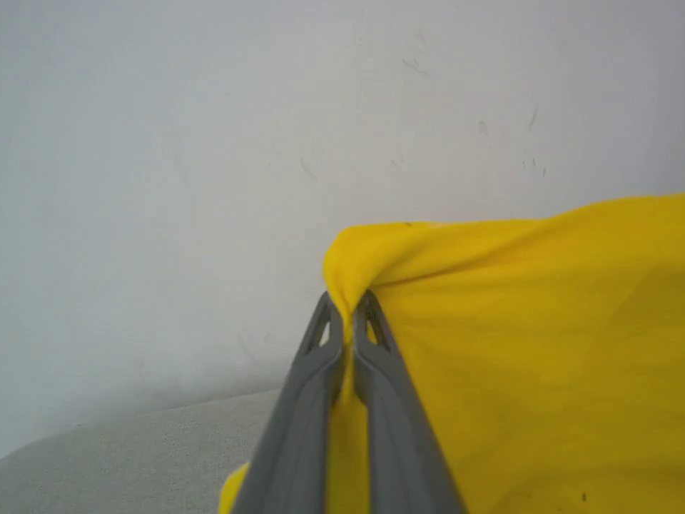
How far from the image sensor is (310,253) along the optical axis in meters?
0.448

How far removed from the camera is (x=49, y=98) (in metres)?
0.325

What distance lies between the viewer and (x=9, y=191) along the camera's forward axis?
0.370 m

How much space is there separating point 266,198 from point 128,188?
14.4cm

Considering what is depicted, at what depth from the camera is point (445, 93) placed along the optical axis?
354mm

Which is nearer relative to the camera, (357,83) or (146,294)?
(357,83)

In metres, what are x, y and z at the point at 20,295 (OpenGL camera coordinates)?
(-0.398, -0.047, -0.442)

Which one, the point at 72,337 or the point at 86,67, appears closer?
the point at 86,67

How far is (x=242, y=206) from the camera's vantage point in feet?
1.329

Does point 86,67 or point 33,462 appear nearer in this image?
point 86,67

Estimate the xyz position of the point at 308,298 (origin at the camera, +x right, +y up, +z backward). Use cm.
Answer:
(-4.6, -5.7, -48.8)

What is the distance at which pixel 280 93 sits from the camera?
342 millimetres

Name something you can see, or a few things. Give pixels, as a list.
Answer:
- garment (584,343)

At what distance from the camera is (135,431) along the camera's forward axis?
382mm

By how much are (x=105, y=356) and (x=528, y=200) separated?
0.614 m

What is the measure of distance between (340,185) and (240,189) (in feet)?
0.362

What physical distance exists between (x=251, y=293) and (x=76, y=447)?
0.237m

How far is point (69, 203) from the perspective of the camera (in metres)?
0.385
